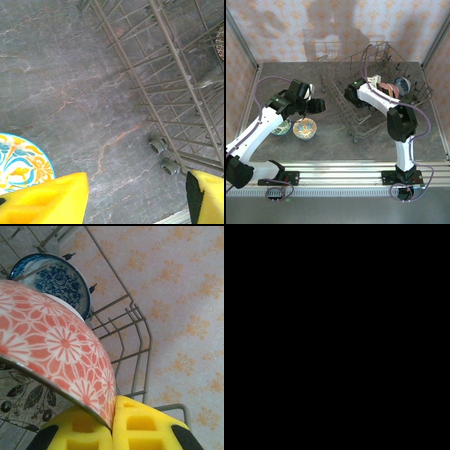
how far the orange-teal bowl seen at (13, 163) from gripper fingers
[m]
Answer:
about 0.20 meters
